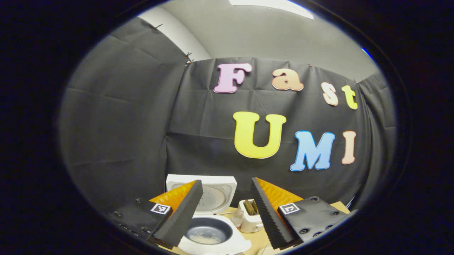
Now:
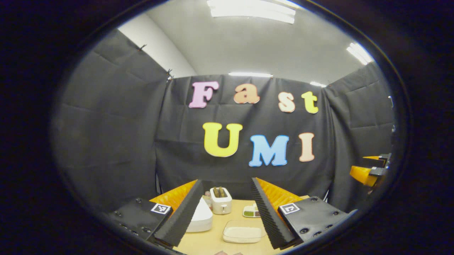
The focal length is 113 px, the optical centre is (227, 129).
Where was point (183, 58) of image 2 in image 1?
[202, 48]
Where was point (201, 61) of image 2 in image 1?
[221, 51]
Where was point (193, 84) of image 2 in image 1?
[219, 66]
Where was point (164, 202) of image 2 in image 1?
on the gripper
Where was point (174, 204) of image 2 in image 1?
on the gripper
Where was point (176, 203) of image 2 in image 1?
on the gripper
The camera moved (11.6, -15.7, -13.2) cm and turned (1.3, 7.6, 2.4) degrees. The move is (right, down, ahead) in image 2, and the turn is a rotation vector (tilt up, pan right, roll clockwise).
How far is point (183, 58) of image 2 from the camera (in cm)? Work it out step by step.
In image 1: (202, 48)
Lens distortion: too large to triangulate
Depth by eye ~ 196.5 cm
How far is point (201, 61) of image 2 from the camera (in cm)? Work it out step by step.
In image 1: (221, 51)
Lens distortion: too large to triangulate
Depth by eye ~ 221.1 cm
